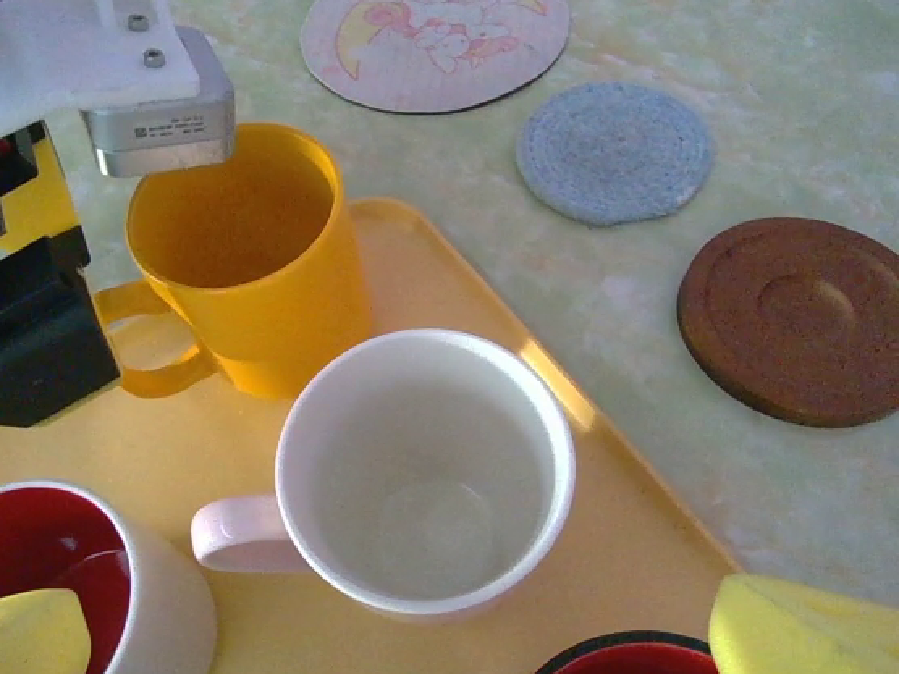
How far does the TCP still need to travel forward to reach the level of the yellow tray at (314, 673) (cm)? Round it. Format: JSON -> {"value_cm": 10}
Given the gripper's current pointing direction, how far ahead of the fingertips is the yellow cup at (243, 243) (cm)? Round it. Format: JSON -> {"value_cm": 22}
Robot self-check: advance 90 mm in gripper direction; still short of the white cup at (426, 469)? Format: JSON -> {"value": true}
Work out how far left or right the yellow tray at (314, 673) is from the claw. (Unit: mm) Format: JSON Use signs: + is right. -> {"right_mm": -29}
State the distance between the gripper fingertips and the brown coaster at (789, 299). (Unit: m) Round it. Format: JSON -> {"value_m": 0.28}
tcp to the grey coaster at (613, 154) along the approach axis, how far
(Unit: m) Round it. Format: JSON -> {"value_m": 0.30}
